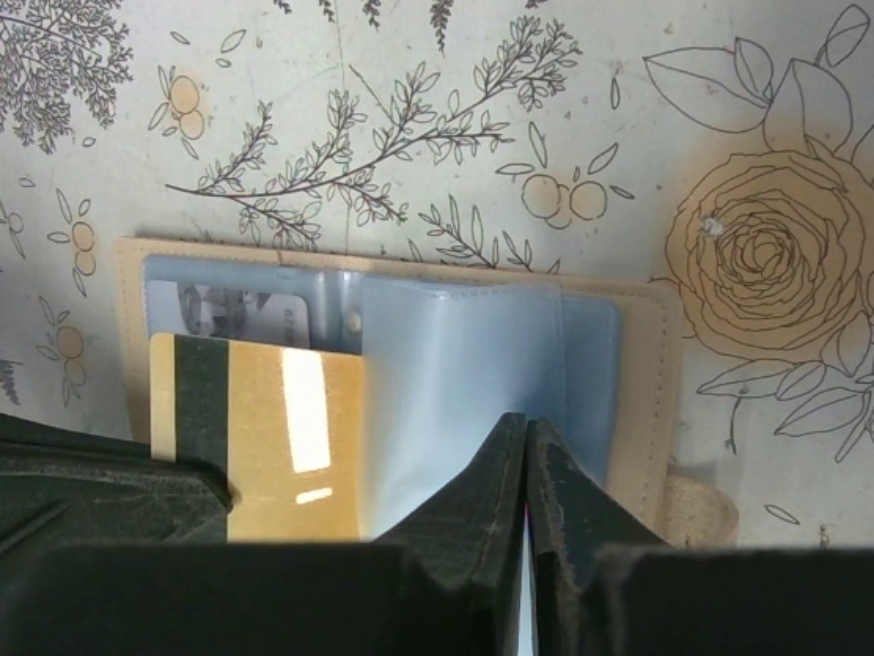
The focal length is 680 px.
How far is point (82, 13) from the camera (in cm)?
18.6
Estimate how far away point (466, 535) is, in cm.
8.2
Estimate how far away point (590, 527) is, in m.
0.085
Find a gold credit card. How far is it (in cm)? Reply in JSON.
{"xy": [257, 403], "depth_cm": 16.3}
